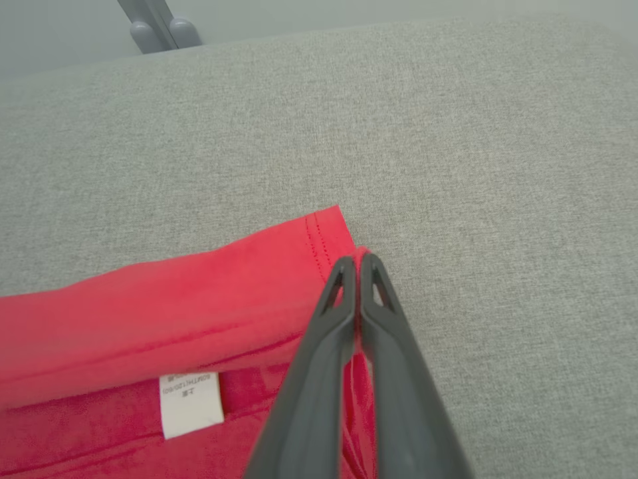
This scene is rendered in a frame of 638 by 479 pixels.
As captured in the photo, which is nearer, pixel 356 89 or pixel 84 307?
pixel 84 307

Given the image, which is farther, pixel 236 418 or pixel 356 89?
pixel 356 89

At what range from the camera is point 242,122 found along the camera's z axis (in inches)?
9.30

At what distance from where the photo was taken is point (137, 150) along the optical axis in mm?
234

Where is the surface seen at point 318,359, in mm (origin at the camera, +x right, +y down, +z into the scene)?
(0, 25, 68)

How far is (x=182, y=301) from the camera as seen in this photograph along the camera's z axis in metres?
0.168

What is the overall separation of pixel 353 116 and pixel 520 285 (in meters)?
0.152

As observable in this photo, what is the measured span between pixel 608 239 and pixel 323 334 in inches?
7.64

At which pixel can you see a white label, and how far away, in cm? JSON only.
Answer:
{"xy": [189, 405], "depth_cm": 15.2}

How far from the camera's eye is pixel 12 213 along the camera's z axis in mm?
222

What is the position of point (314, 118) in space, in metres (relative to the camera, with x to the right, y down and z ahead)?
(-0.003, -0.085, 0.232)

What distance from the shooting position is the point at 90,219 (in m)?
0.211

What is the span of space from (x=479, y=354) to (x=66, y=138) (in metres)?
0.309

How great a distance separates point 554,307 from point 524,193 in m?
0.070

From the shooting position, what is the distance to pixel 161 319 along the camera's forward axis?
165 millimetres

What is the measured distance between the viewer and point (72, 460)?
0.506 feet

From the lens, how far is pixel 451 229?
184 mm

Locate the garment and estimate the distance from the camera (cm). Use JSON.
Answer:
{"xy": [119, 319], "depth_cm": 16.9}
